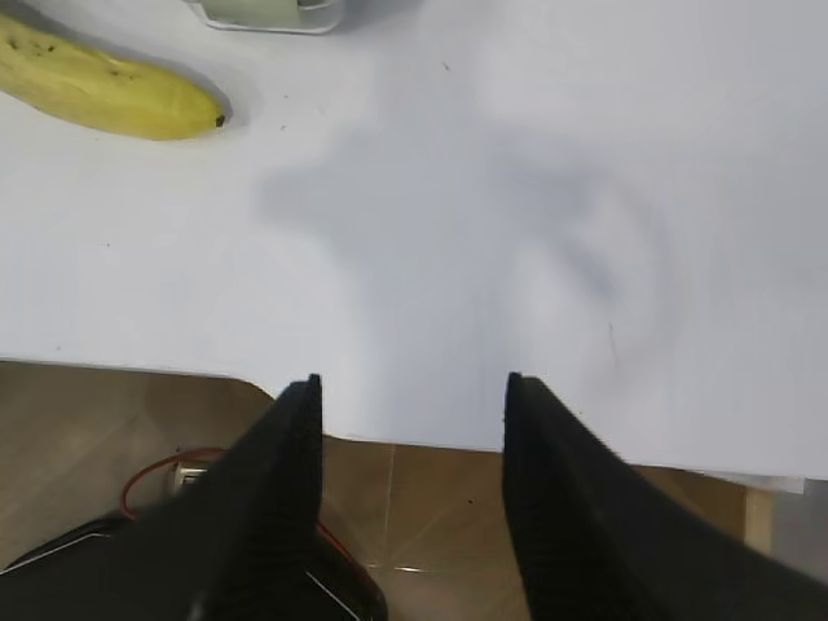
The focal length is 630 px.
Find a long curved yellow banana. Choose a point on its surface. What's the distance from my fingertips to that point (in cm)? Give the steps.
Where the fingertips would meet: at (410, 420), depth ≈ 12.1 cm
Long curved yellow banana: at (70, 80), depth ≈ 30.1 cm
Ahead = object depth − fingertip depth = 30.1 − 12.1 = 18.0 cm
Right of the fingertips ≈ -16.2 cm
Down from the fingertips ≈ -12.2 cm
Total distance = √(ahead² + right² + down²) = √(18.0² + (-16.2)² + (-12.2)²) = 27.1 cm
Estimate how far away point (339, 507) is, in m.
1.034
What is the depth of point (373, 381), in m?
0.307
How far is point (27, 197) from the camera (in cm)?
32.6
